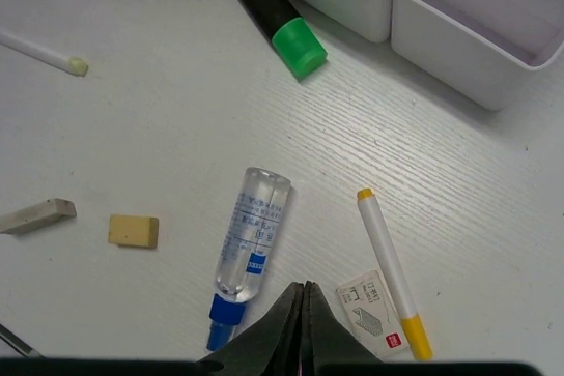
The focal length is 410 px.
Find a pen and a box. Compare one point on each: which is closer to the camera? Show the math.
Pen: at (278, 20), depth: about 28.0 cm
Box: at (483, 42), depth: about 21.0 cm
Compare the depths: 21.0 < 28.0
Closer to the camera: box
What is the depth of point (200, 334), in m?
0.300
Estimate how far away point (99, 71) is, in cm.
31.4
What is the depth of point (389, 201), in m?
0.284
